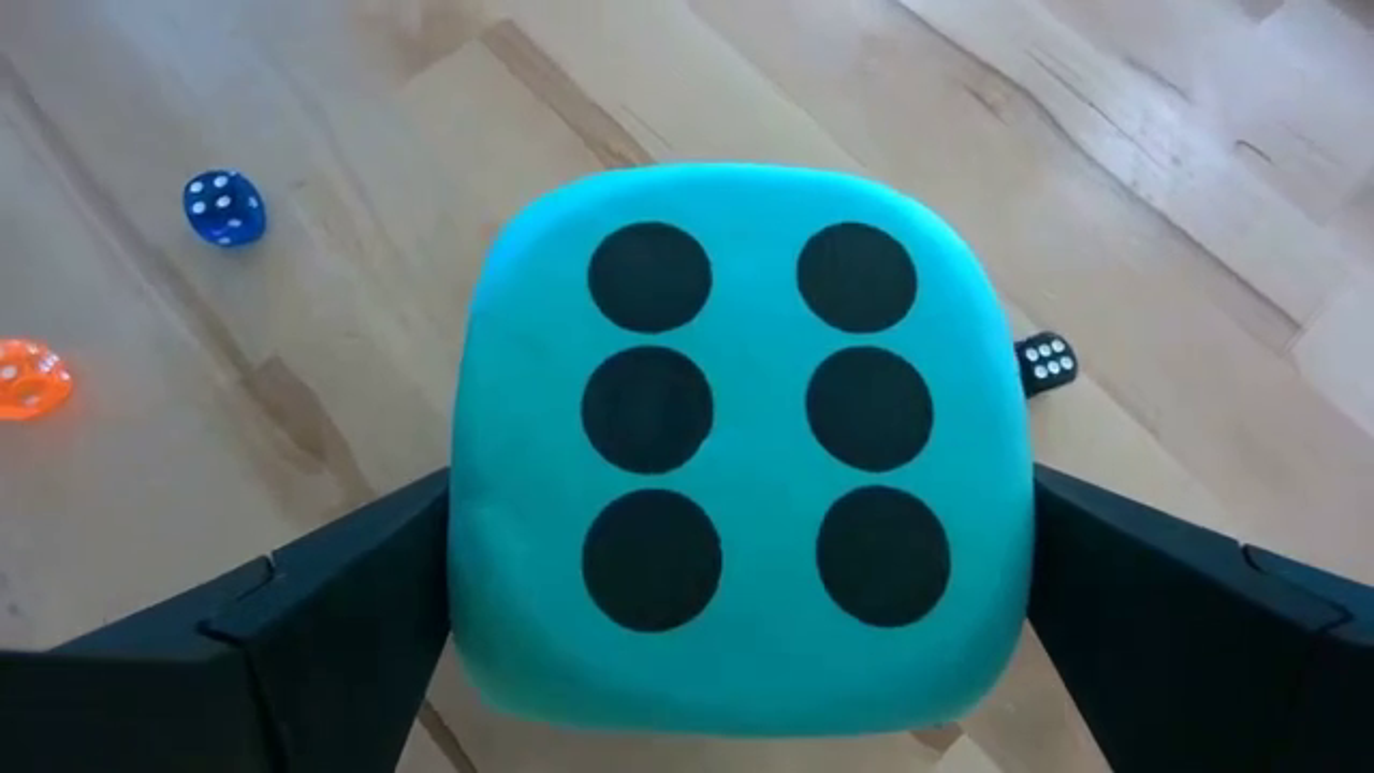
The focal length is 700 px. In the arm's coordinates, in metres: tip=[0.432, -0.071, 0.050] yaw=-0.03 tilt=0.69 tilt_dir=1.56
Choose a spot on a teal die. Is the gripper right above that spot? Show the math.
Teal die: at (739, 439)
Where the gripper would land: (751, 502)
Gap right in the picture ≈ -0.003 m
Gap up in the picture ≈ 0.004 m
Picture right, in the arm's axes = (cos(yaw), sin(yaw)) = (cos(-0.03), sin(-0.03)) = (1.000, -0.030)
Picture up, in the arm's axes = (-sin(yaw), cos(yaw)) = (0.030, 1.000)
Move = gap right * picture right + gap up * picture up = -0.003 * (1.000, -0.030) + 0.004 * (0.030, 1.000) = (-0.003, 0.004) m
Target = tip + move = (0.432, -0.071) + (-0.003, 0.004) = (0.429, -0.067) m
Distance to move = sqrt((-0.003)^2 + 0.004^2) = 0.005 m
Lined up (within 0.02 m)? 0.005 < 0.02, so yes
